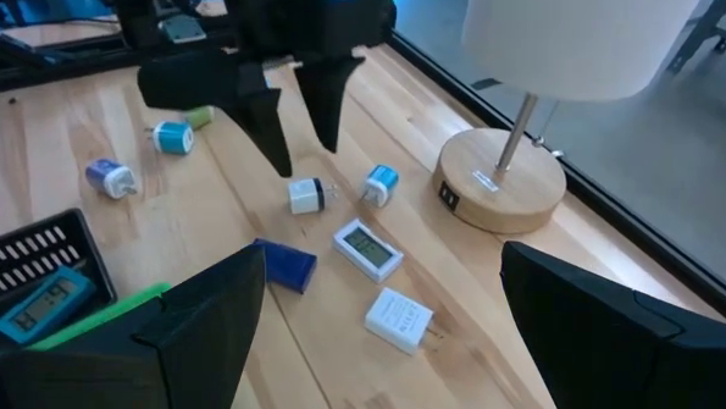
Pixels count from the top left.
In the actual world, pixel (419, 37) is how far from pixel (10, 53)? Tell me briefly. Around 239.4cm.
In the actual world, pixel (249, 65) is how far from pixel (514, 354)? Tell me briefly. Around 30.5cm.
In the actual world, pixel (79, 274) is how far from pixel (286, 249)? Tell me briefly. Around 17.6cm.
How far does pixel (514, 354) lie from the point of view of this shot? Tell me briefly. About 33.8cm.
Pixel (419, 37) is less than 100cm from camera, true? no
From the camera, how far is pixel (79, 274)? Tell me briefly. Pixel (79, 274) sits about 33.4cm away.
Are the camera and pixel (286, 249) separated by more than 10cm? yes
What is the depth value of pixel (10, 53)? Tell me briefly. 49.1cm from the camera.
